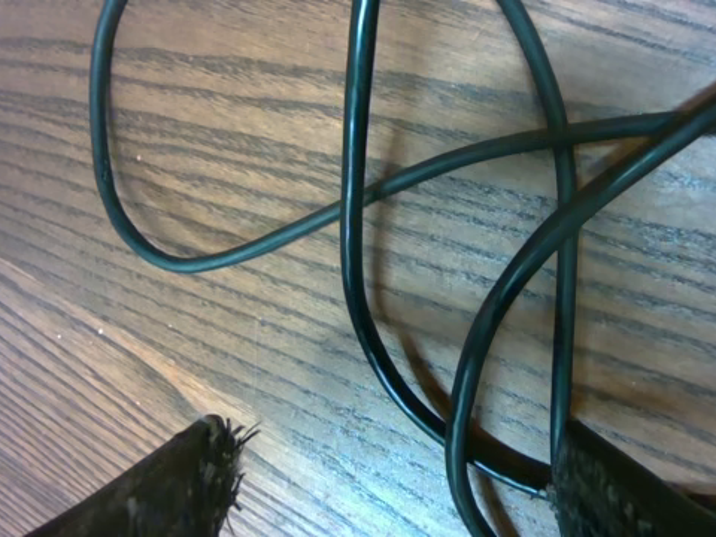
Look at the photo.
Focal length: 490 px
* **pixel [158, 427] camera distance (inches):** 6
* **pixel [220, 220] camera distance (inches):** 6
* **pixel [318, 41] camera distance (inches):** 5
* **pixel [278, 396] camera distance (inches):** 6
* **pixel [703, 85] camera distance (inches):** 4
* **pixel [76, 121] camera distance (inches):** 6
